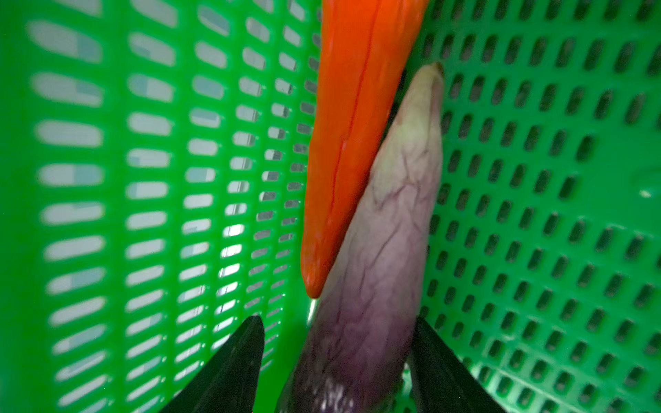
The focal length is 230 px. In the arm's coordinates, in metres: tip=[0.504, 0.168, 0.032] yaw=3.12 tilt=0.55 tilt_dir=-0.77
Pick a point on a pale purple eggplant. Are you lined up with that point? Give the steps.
Pale purple eggplant: pixel (347, 372)
Going straight down, the gripper lands at: (332, 332)
Offset right in the picture: about 0.014 m
Offset up in the picture: about 0.005 m (as if seen from straight overhead; perspective puts the point's pixel below the landing spot)
Picture right, in the arm's axes = (cos(yaw), sin(yaw)) = (cos(3.12), sin(3.12)) = (-1.000, 0.022)
Picture up, in the arm's axes = (-sin(yaw), cos(yaw)) = (-0.022, -1.000)
Move = offset right * picture right + offset up * picture up = 0.014 * (-1.000, 0.022) + 0.005 * (-0.022, -1.000) = (-0.014, -0.005) m
Goal = tip + move = (0.504, 0.168) + (-0.014, -0.005) = (0.490, 0.163) m
Distance to move = sqrt((-0.014)^2 + (-0.005)^2) = 0.015 m
Lined up (within 0.02 m)? 0.015 < 0.02, so yes
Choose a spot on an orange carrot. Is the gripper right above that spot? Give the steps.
Orange carrot: pixel (370, 30)
Going straight down, the gripper lands at: (332, 332)
Offset right in the picture: about 0.016 m
Offset up in the picture: about 0.099 m
Picture right, in the arm's axes = (cos(yaw), sin(yaw)) = (cos(3.12), sin(3.12)) = (-1.000, 0.022)
Picture up, in the arm's axes = (-sin(yaw), cos(yaw)) = (-0.022, -1.000)
Move = offset right * picture right + offset up * picture up = 0.016 * (-1.000, 0.022) + 0.099 * (-0.022, -1.000) = (-0.018, -0.099) m
Goal = tip + move = (0.504, 0.168) + (-0.018, -0.099) = (0.486, 0.069) m
Distance to move = sqrt((-0.018)^2 + (-0.099)^2) = 0.101 m
Lined up (within 0.02 m)? 0.101 >= 0.02, so no
